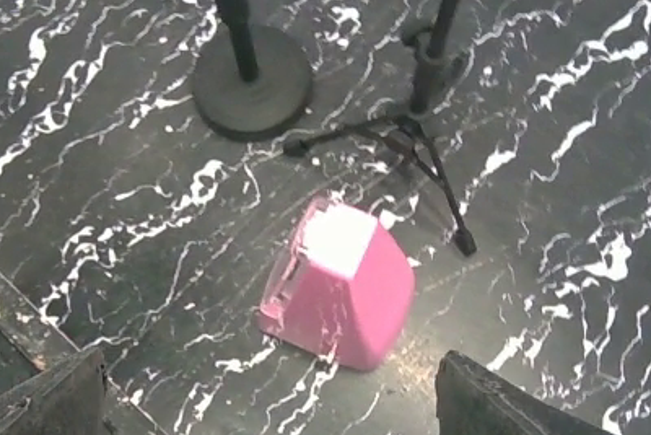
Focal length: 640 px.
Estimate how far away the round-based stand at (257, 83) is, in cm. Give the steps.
Physical span: about 10.7 cm
Opposite edges: (192, 83), (311, 83)
Span in the image = 311 - 192 = 119 px
Distance = focal length * physical span / span in the image = 640 * 10.7 / 119 = 57.5 cm
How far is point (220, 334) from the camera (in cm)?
53.6
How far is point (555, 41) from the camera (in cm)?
56.5
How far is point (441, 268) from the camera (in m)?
0.532
